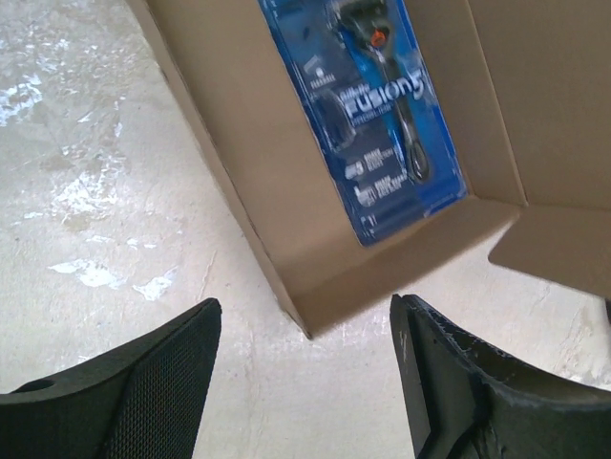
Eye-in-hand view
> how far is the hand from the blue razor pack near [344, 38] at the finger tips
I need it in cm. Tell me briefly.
roughly 21.0cm
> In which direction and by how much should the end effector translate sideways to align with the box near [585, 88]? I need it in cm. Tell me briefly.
About 13.2cm right, I think.
